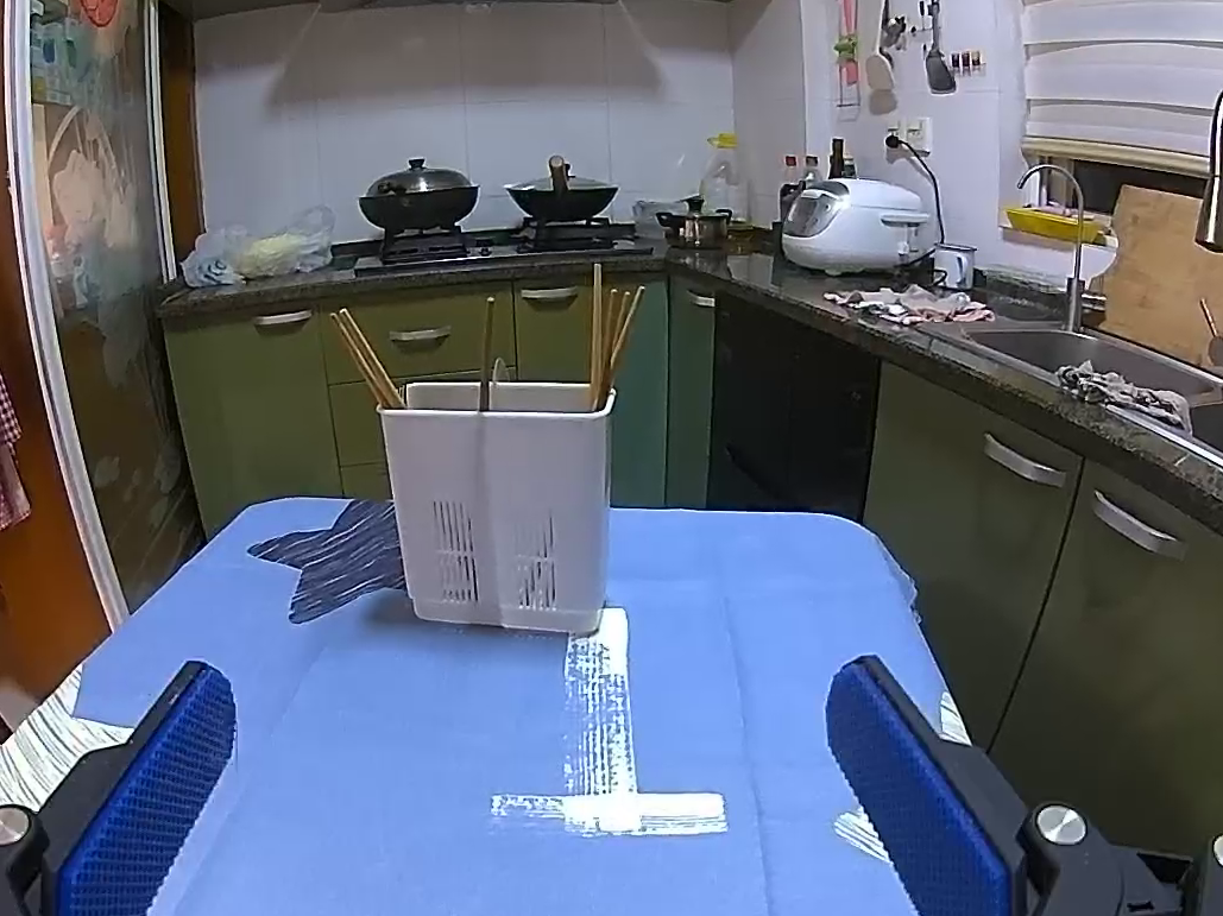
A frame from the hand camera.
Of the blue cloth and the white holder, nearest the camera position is the blue cloth.
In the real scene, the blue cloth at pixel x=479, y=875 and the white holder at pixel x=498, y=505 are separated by 8.9 in, point to point.
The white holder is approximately 5.4 in in width.
